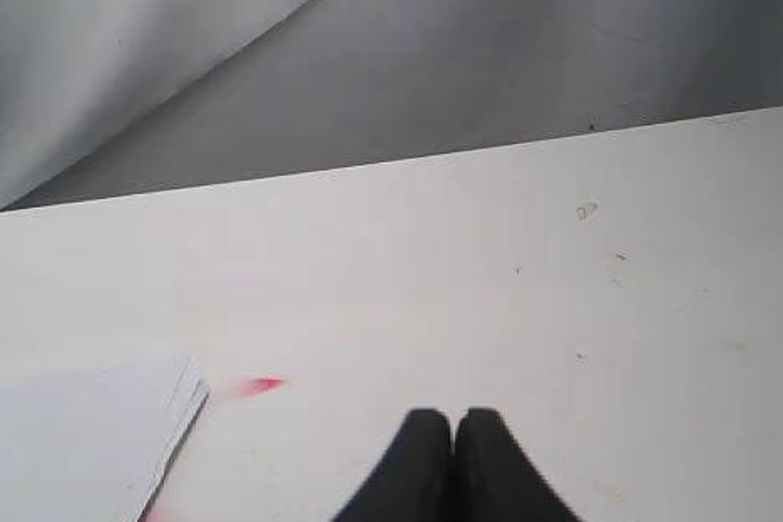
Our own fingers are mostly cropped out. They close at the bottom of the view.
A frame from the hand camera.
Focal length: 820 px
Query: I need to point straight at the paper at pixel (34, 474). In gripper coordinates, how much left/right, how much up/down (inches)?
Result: left 8.0 in, down 6.4 in
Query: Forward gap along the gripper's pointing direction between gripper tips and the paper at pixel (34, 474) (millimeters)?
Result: about 259 mm
